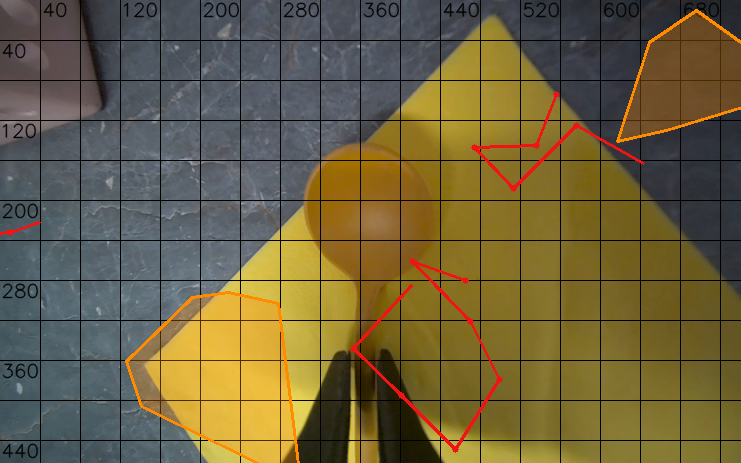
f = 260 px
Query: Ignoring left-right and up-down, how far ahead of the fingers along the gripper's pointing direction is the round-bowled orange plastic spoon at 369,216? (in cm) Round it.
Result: 1 cm
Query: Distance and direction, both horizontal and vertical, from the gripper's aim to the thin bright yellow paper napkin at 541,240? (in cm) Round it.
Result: Right by 6 cm; up by 5 cm
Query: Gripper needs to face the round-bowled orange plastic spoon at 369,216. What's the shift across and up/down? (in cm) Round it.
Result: Right by 0 cm; up by 5 cm
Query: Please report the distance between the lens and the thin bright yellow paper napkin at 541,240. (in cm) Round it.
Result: 8 cm
